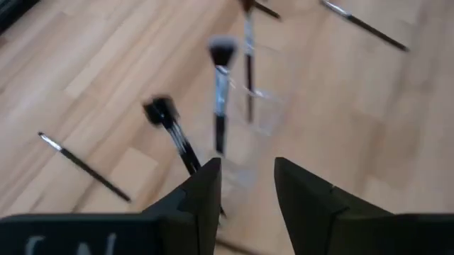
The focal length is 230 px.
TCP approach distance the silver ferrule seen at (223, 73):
120 mm
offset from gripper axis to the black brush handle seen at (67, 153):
Left: 199 mm, down: 61 mm
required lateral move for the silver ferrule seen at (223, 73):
Left
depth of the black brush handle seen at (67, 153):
266 mm
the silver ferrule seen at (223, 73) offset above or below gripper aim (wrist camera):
Up: 32 mm
